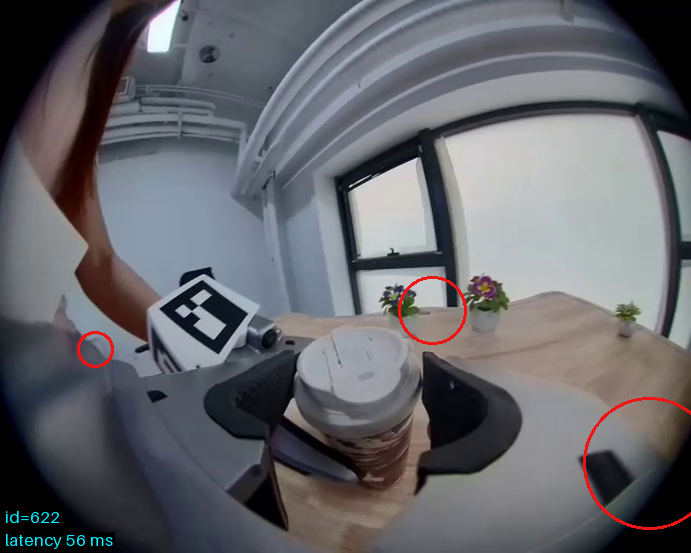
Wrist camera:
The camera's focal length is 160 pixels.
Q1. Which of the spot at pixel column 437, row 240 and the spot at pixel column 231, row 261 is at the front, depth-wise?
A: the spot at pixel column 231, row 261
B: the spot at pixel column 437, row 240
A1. B

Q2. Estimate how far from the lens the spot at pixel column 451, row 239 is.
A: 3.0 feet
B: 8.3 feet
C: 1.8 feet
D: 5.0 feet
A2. A

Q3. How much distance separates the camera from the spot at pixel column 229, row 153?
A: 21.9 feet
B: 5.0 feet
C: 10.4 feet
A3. B

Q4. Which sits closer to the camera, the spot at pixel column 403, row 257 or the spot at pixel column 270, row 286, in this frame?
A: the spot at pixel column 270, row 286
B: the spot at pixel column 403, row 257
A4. B

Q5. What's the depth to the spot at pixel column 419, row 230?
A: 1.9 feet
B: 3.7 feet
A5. B

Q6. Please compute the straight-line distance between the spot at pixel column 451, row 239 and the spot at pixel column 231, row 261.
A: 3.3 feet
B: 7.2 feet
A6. B

